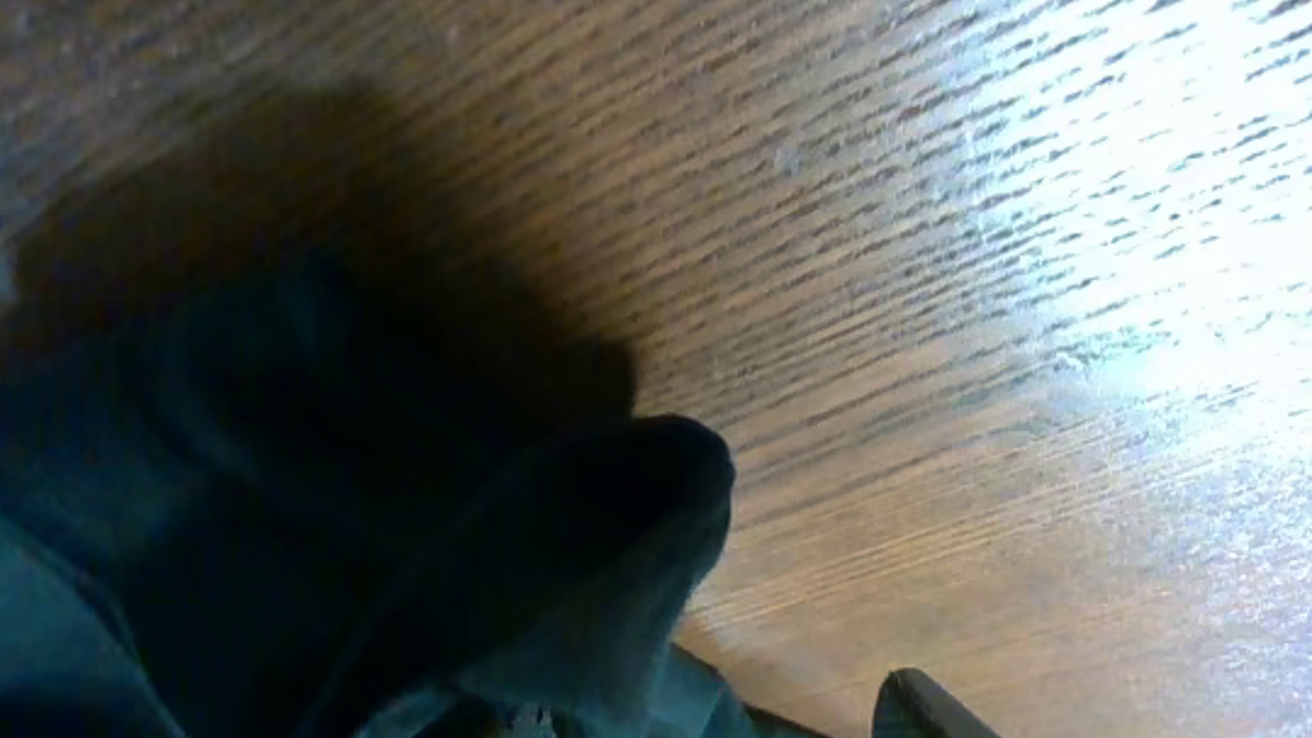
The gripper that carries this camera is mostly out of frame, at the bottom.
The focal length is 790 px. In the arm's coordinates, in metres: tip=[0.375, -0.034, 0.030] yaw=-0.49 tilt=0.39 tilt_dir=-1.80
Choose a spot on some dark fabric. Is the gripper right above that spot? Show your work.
Dark fabric: pixel (288, 554)
Going straight down, the gripper lands at: (686, 470)
Gap right in the image: about -0.049 m
Gap up in the image: about 0.013 m (measured in the arm's xy plane; from this camera angle, the point appears below the landing spot)
Image right, in the arm's axes = (cos(yaw), sin(yaw)) = (cos(-0.49), sin(-0.49)) = (0.882, -0.471)
Image up, in the arm's axes = (-sin(yaw), cos(yaw)) = (0.471, 0.882)
Move = gap right * image right + gap up * image up = -0.049 * (0.882, -0.471) + 0.013 * (0.471, 0.882) = (-0.037, 0.035) m
Target = tip + move = (0.375, -0.034) + (-0.037, 0.035) = (0.338, 0.001) m
Distance to move = sqrt((-0.037)^2 + 0.035^2) = 0.051 m
Lined up (within 0.02 m)? 0.051 >= 0.02, so no
